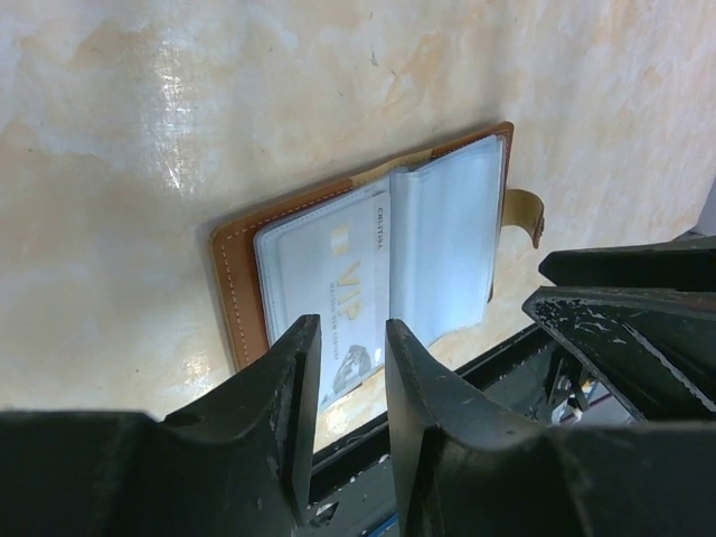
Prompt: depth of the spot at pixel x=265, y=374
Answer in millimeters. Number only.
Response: 96

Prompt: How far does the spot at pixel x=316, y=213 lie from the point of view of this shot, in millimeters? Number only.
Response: 169

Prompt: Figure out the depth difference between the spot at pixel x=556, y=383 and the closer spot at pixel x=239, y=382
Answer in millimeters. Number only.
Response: 337

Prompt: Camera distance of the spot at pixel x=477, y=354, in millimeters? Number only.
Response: 318

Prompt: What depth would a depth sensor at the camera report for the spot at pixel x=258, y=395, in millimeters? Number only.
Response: 85

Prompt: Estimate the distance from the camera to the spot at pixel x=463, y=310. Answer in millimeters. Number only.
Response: 259

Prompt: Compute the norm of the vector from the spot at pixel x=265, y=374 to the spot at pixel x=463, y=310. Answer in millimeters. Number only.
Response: 178

